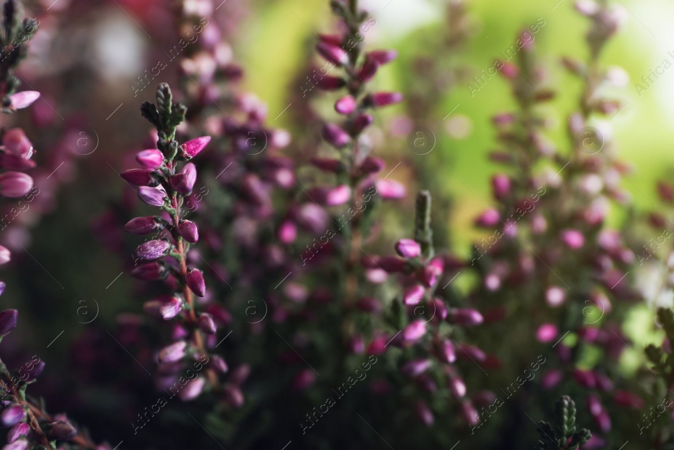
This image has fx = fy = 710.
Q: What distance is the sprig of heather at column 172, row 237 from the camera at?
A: 12.6cm.
